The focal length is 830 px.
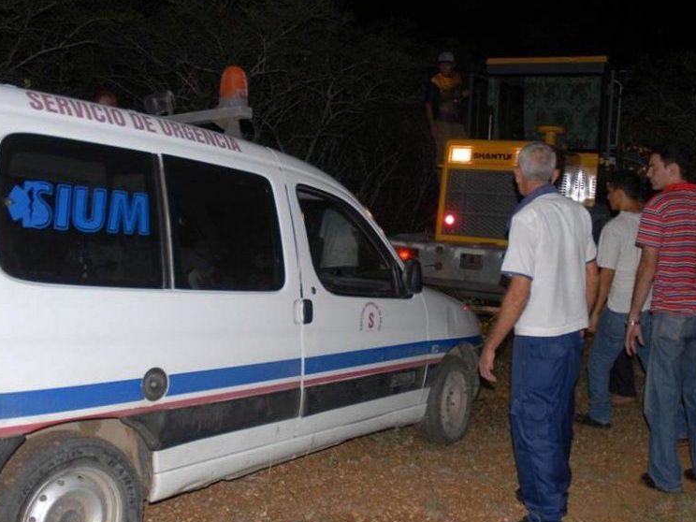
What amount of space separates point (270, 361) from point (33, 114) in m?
1.68

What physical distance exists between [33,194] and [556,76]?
352 inches

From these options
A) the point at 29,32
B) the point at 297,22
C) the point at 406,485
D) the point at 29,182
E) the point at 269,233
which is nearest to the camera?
the point at 29,182

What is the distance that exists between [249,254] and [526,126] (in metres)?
8.01

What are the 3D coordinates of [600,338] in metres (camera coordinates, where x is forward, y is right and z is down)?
(6.42, 1.94, 0.59)

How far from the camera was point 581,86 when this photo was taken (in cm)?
1087

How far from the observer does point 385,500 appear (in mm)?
4981

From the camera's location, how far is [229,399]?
4043 millimetres

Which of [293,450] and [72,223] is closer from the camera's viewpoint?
[72,223]

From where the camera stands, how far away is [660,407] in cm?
511

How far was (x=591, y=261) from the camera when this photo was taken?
15.8ft

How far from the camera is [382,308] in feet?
16.6

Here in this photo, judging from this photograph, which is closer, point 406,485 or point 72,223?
point 72,223

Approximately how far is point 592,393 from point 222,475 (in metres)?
3.56

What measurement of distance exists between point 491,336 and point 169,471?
1721mm

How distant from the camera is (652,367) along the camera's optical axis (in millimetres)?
5163

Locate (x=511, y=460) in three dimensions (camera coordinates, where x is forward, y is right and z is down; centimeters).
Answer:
(583, 114, 140)

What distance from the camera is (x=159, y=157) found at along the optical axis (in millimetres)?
3811

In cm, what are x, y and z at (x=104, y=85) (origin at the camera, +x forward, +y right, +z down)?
(1202, -352, -253)

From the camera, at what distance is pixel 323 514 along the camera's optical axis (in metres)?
4.71

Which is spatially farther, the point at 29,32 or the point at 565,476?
the point at 29,32

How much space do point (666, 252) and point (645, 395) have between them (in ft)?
2.99

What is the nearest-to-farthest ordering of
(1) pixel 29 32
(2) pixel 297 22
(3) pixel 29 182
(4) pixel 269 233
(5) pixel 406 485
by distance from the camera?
(3) pixel 29 182
(4) pixel 269 233
(5) pixel 406 485
(1) pixel 29 32
(2) pixel 297 22
